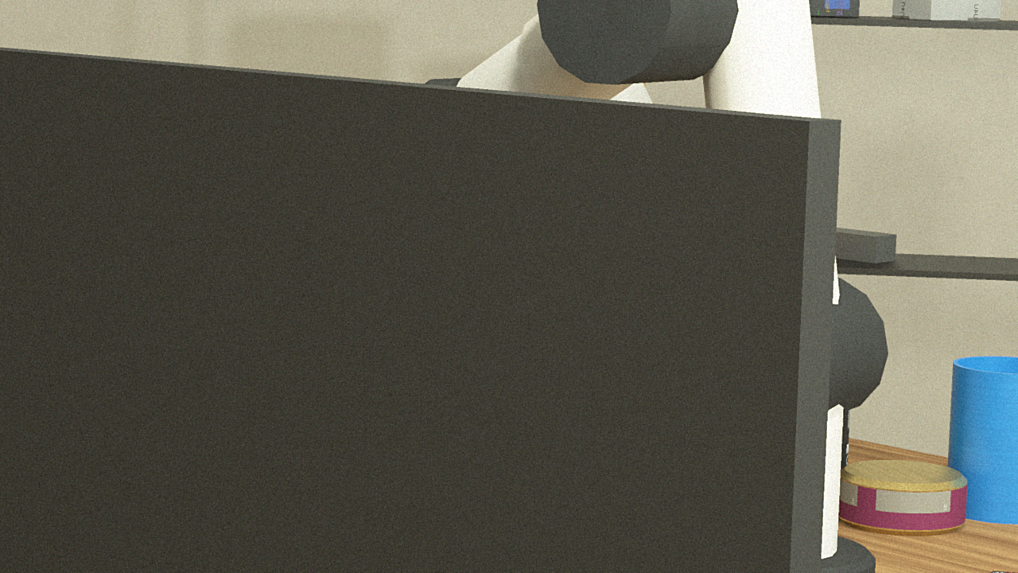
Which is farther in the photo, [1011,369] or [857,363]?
[1011,369]

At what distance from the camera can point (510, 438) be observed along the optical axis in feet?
3.751

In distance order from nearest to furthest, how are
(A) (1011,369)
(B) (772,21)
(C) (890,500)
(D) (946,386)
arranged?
(B) (772,21)
(C) (890,500)
(A) (1011,369)
(D) (946,386)

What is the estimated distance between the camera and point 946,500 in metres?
1.661

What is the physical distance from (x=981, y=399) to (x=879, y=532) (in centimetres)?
11.9

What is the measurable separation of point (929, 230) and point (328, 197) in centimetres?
361.3

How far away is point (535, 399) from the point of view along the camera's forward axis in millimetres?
1130

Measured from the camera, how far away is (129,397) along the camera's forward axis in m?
1.353

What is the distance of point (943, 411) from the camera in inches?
187.81

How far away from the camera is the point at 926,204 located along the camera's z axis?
4724mm

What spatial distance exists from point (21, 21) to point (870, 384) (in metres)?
3.614

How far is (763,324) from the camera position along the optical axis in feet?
3.383

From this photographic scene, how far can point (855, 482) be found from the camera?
1.671 meters

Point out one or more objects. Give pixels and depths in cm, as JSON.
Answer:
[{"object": "can", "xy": [902, 497], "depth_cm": 165.4}]

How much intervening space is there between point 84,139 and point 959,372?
0.652 meters

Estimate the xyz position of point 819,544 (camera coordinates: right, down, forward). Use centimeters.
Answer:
(12.7, 10.6, 104.2)

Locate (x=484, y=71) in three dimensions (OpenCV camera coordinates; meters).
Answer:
(-0.014, -0.124, 1.469)

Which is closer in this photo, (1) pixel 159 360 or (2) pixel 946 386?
(1) pixel 159 360
